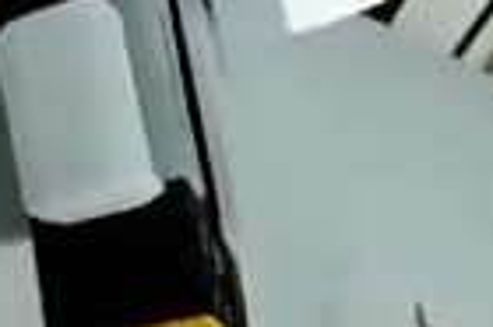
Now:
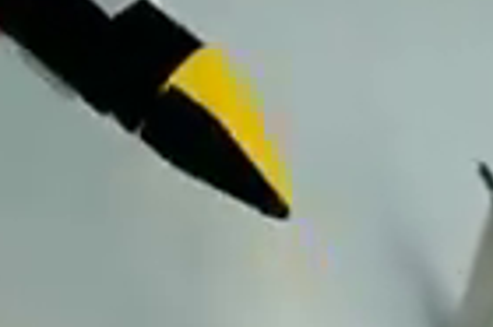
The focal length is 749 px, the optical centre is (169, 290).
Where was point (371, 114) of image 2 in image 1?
[329, 210]
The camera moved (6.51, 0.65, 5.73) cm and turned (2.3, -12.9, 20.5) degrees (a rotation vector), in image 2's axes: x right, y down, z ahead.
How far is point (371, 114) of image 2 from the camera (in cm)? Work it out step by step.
Match in image 1: (329, 210)
Lens distortion: too large to triangulate
Depth ≈ 31.3 cm
